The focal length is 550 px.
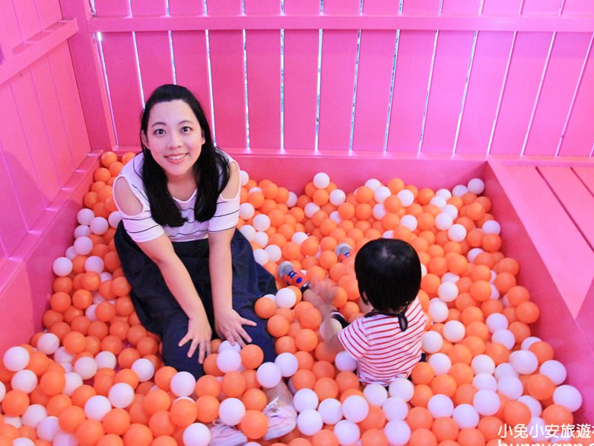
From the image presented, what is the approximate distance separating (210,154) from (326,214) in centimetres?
93

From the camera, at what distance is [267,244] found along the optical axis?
2378 mm

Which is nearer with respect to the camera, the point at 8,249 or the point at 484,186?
the point at 8,249

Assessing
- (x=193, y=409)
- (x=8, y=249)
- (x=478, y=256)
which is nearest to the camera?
(x=193, y=409)

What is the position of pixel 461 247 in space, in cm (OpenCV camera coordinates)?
(70, 10, 241)

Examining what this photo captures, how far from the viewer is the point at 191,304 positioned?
1.83 m

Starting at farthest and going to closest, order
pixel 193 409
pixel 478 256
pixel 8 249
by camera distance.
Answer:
pixel 478 256 > pixel 8 249 > pixel 193 409

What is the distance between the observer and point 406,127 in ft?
8.60

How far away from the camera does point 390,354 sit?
162 cm

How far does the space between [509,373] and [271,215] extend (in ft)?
3.82

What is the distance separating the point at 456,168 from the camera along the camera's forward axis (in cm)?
266

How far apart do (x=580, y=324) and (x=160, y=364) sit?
1.36m

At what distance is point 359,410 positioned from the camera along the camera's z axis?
1.63 meters

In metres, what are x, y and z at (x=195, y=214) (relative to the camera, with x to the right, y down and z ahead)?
(-0.35, -0.03, 1.87)

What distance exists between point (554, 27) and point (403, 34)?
1.99ft

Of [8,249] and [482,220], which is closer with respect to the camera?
[8,249]

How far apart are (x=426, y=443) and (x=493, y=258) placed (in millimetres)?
973

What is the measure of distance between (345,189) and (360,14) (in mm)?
826

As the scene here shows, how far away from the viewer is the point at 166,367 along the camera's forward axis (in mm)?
1753

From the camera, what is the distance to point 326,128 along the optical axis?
8.63 feet

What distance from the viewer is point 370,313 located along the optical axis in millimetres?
1584

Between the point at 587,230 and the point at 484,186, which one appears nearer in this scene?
the point at 587,230

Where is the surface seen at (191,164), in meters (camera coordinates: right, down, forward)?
(-0.33, -0.18, 1.70)
